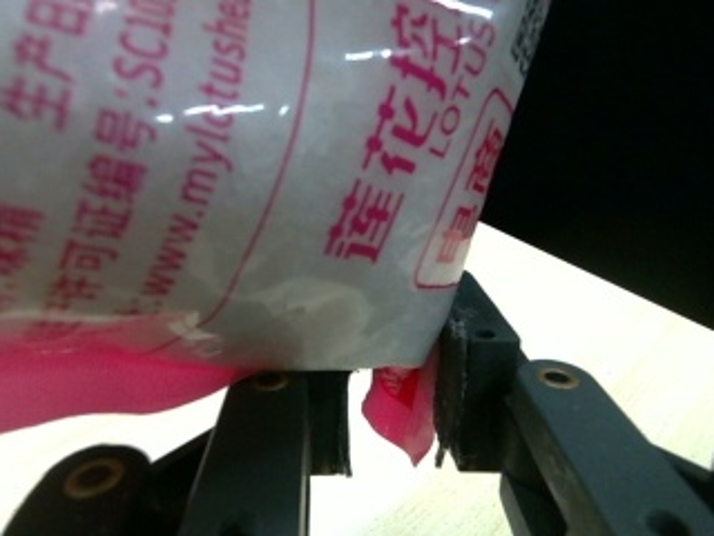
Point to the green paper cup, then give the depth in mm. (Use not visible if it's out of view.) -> not visible
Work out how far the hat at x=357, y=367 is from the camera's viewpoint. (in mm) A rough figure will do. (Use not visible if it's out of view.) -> not visible
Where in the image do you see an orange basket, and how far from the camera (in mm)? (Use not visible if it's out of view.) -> not visible
Do you have the bag in sight? (yes/no) -> yes
